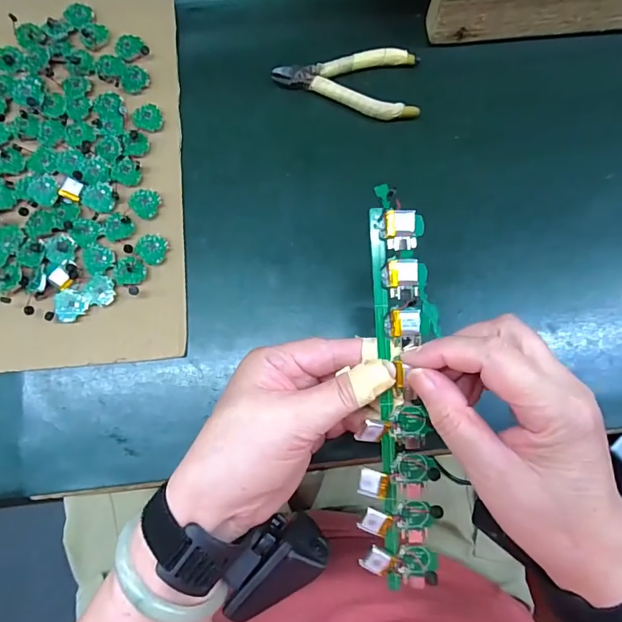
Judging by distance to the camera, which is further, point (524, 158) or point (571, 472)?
point (524, 158)

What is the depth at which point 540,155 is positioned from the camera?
0.378 m

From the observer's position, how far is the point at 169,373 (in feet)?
1.108

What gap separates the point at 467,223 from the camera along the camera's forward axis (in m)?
0.369

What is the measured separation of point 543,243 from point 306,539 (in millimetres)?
291

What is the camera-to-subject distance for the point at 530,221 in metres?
0.366

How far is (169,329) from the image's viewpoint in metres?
0.344

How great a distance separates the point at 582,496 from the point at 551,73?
1.227 ft

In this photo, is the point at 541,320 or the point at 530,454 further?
the point at 541,320

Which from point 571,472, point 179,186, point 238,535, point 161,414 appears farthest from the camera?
point 179,186

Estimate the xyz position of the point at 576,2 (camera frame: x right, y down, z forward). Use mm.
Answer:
(222, -259, 367)

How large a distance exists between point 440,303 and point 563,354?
4.00 inches

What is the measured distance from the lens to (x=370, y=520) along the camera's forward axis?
252 millimetres

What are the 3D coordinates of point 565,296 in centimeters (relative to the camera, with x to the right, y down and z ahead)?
(20.4, -1.1, 35.3)

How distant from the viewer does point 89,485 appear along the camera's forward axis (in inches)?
12.73

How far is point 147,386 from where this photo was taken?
1.102 ft

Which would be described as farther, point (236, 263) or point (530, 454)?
point (236, 263)

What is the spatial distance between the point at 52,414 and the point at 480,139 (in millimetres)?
416

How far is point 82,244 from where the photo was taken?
1.136 ft

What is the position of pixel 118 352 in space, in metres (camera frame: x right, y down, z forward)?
(-0.149, 0.032, 0.339)

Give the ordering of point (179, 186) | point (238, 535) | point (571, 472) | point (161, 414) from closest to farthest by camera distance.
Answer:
point (571, 472)
point (238, 535)
point (161, 414)
point (179, 186)

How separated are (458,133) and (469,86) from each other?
0.049 metres

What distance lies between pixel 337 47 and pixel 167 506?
1.272 feet
